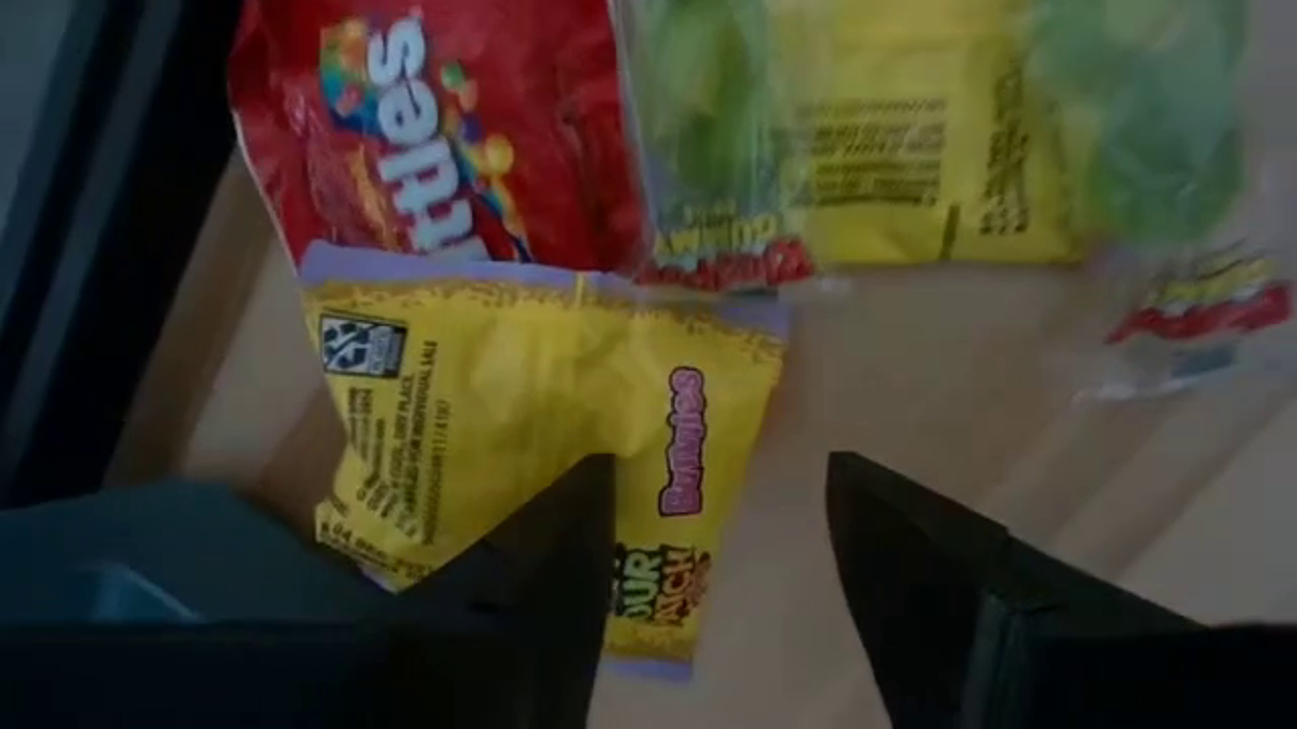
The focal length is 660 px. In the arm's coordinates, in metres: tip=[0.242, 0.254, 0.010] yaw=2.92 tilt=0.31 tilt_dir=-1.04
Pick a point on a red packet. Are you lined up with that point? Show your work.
Red packet: at (436, 110)
Where the gripper would land: (713, 484)
Offset right in the image ≈ -0.043 m
Offset up in the image ≈ 0.061 m
Image right, in the arm's axes = (cos(yaw), sin(yaw)) = (cos(2.92), sin(2.92)) = (-0.976, 0.220)
Image up, in the arm's axes = (-sin(yaw), cos(yaw)) = (-0.220, -0.976)
Move = offset right * image right + offset up * image up = -0.043 * (-0.976, 0.220) + 0.061 * (-0.220, -0.976) = (0.029, -0.069) m
Target = tip + move = (0.242, 0.254) + (0.029, -0.069) = (0.271, 0.185) m
Distance to move = sqrt(0.029^2 + (-0.069)^2) = 0.075 m
Lined up (within 0.02 m)? 0.075 >= 0.02, so no
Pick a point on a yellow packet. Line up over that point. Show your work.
Yellow packet: at (509, 395)
Where the gripper would land: (713, 484)
Offset right in the image ≈ -0.029 m
Offset up in the image ≈ 0.016 m
Image right, in the arm's axes = (cos(yaw), sin(yaw)) = (cos(2.92), sin(2.92)) = (-0.976, 0.220)
Image up, in the arm's axes = (-sin(yaw), cos(yaw)) = (-0.220, -0.976)
Move = offset right * image right + offset up * image up = -0.029 * (-0.976, 0.220) + 0.016 * (-0.220, -0.976) = (0.025, -0.022) m
Target = tip + move = (0.242, 0.254) + (0.025, -0.022) = (0.267, 0.232) m
Distance to move = sqrt(0.025^2 + (-0.022)^2) = 0.033 m
Lined up already (within 0.02 m)? 0.033 >= 0.02, so no
